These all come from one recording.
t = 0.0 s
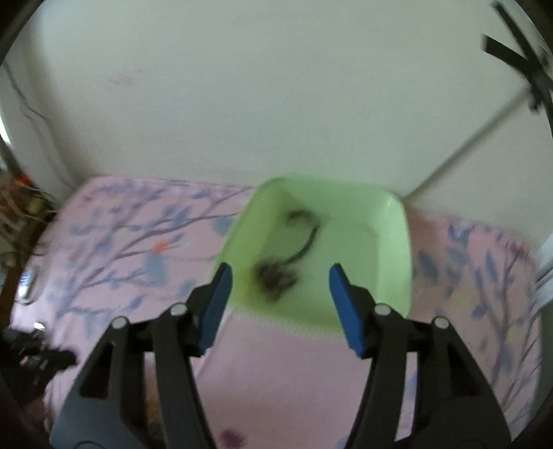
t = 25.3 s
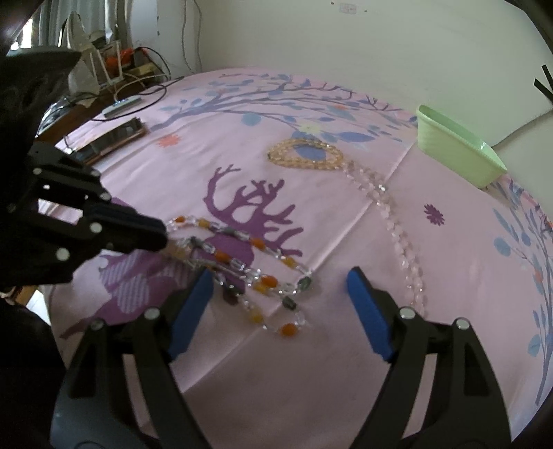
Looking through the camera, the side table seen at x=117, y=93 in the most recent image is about 42.2 cm away.
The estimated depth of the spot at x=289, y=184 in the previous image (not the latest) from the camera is 26.1 cm.
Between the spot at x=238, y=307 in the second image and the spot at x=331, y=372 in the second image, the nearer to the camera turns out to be the spot at x=331, y=372 in the second image.
